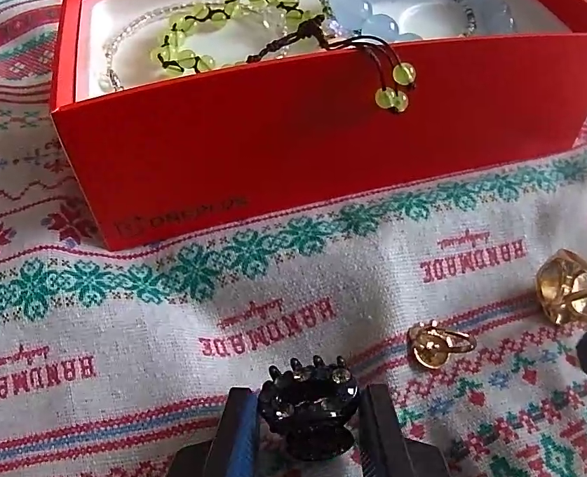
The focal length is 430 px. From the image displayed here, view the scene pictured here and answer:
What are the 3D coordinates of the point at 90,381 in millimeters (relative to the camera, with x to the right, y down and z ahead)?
(-55, 38, 128)

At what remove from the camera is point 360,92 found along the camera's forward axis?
135 millimetres

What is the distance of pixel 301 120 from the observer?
137 mm

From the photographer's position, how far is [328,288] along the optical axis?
5.80 inches

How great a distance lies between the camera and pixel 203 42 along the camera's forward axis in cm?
16.4

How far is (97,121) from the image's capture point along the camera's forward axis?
0.12m

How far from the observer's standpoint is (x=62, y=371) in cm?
12.8

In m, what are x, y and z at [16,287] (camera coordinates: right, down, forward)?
(-0.083, 0.014, 0.138)

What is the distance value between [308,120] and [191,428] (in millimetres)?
87

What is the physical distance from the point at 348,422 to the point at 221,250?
0.07 meters

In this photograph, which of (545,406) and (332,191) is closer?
(545,406)

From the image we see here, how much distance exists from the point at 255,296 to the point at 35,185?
87 millimetres

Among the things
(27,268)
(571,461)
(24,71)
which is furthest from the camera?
(24,71)

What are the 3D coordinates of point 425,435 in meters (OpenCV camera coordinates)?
(0.034, 0.051, 0.124)

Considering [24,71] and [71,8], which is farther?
[24,71]

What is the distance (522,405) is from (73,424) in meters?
0.12

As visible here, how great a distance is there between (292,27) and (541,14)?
0.10m

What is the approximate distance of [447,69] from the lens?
0.14 metres

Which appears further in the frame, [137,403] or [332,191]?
[332,191]

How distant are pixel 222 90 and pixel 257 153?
24 mm

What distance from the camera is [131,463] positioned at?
117 millimetres

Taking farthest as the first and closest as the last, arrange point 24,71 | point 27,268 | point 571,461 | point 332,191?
point 24,71
point 332,191
point 27,268
point 571,461

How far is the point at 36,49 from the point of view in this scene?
20.5cm
